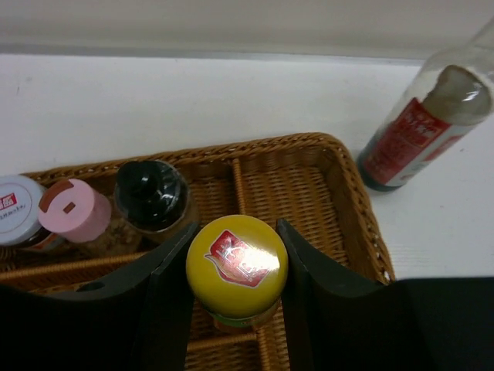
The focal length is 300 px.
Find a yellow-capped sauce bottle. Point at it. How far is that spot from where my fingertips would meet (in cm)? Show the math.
Where the fingertips would meet: pixel (238, 227), depth ≈ 14.9 cm
Yellow-capped sauce bottle: pixel (237, 256), depth ≈ 9.9 cm
Forward = object depth - fingertip depth = 9.9 - 14.9 = -5.0 cm
Right of the fingertips ≈ 0.1 cm
Down from the fingertips ≈ 0.3 cm
Total distance = √(forward² + right² + down²) = √((-5.0)² + 0.1² + 0.3²) = 5.0 cm
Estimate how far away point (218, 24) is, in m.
0.44
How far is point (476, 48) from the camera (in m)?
0.21
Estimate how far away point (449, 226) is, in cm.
35.8
